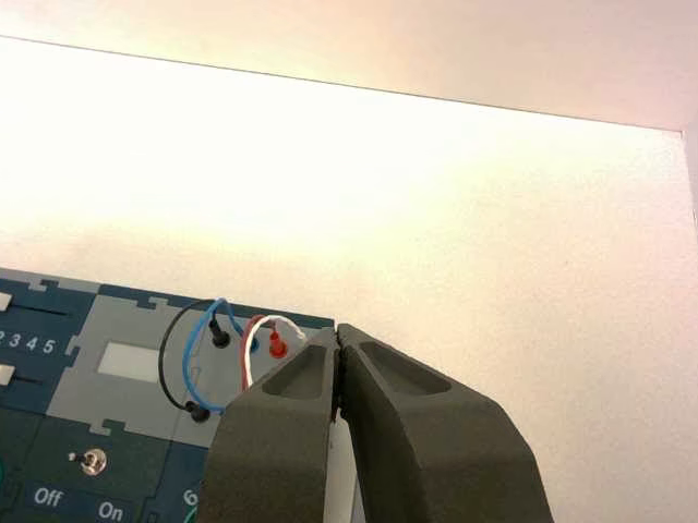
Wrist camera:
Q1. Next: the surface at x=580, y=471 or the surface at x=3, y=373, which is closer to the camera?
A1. Comparing how far the surface at x=580, y=471 and the surface at x=3, y=373 are from the camera, the nearer is the surface at x=3, y=373.

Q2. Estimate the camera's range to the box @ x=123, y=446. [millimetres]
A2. Relative to the camera, the box @ x=123, y=446 sits at a depth of 310 mm.

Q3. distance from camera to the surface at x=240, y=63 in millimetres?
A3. The distance from the camera to the surface at x=240, y=63 is 616 mm.

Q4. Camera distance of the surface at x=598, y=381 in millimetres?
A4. The surface at x=598, y=381 appears at a camera distance of 436 mm.

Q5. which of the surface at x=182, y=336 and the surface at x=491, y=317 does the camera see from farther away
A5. As for the surface at x=182, y=336 and the surface at x=491, y=317, the farther away is the surface at x=491, y=317.

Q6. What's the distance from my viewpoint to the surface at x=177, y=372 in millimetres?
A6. The surface at x=177, y=372 lies at roughly 337 mm from the camera.

